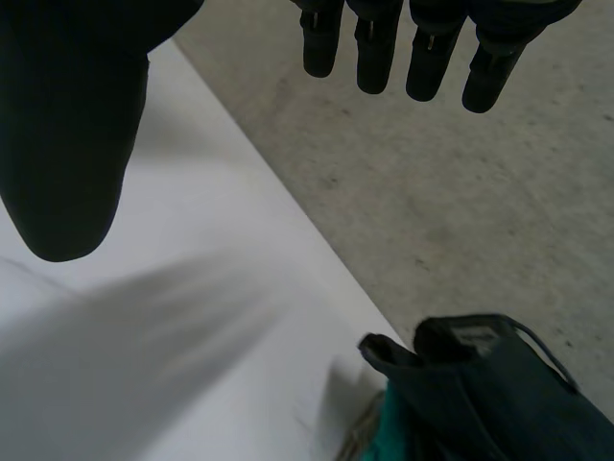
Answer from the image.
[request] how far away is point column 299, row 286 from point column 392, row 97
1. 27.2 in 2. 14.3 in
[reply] 2
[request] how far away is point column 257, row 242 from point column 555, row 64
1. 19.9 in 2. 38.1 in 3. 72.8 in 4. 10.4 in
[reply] 1
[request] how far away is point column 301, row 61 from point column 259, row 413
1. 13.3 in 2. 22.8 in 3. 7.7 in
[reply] 2
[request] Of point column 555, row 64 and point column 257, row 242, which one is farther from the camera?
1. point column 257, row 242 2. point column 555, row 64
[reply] 2
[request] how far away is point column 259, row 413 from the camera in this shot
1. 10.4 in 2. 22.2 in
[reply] 1
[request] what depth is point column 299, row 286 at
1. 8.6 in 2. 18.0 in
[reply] 2
